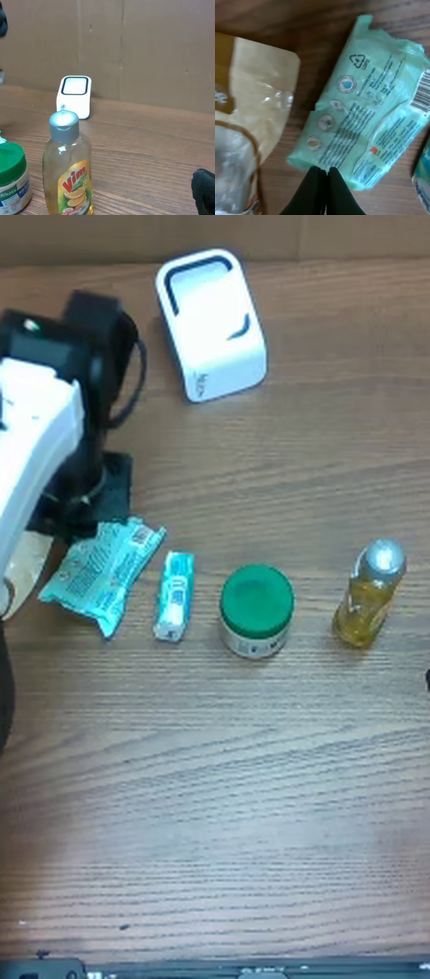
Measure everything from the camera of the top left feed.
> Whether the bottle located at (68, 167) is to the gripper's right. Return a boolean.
false
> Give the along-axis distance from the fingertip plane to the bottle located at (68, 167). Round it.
9 cm
